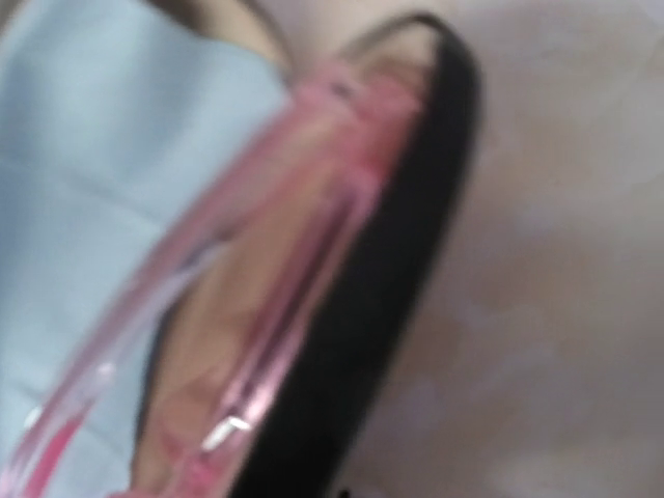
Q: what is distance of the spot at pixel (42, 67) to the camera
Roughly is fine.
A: roughly 14 centimetres
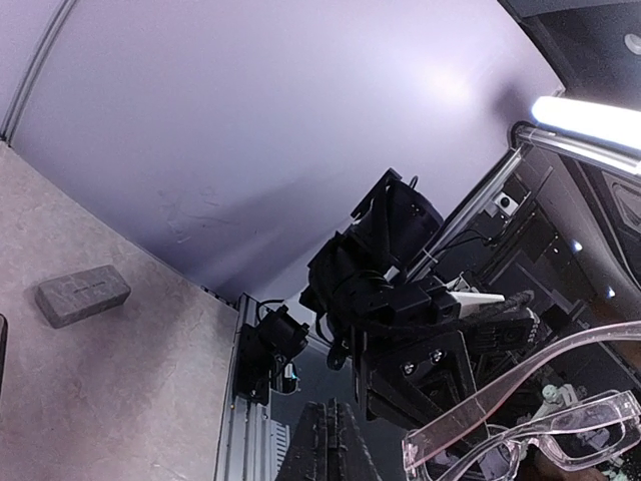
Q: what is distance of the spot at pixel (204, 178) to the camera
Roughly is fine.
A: roughly 72 centimetres
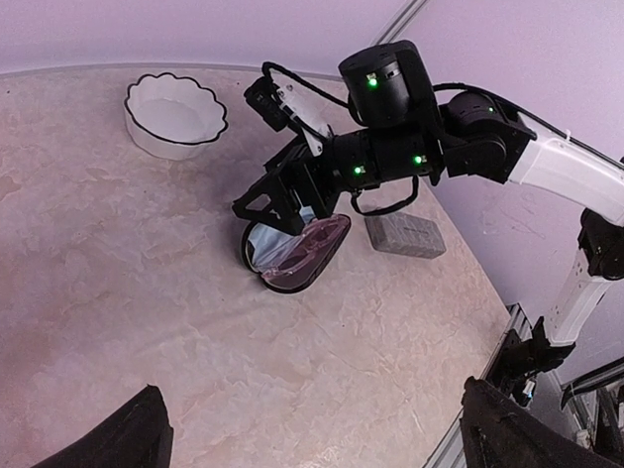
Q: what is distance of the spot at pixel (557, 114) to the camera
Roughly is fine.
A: roughly 59 centimetres
